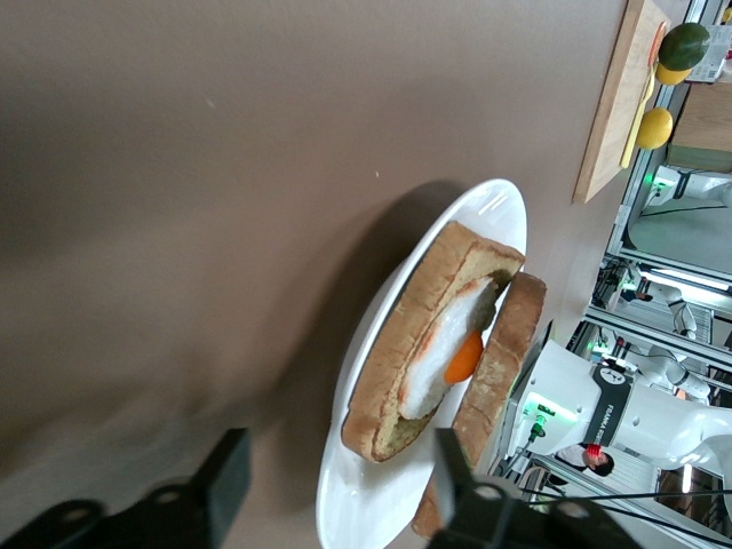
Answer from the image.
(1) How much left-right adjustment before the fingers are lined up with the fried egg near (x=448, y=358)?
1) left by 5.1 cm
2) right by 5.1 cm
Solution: 2)
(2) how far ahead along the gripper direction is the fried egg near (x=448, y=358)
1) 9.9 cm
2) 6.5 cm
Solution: 2)
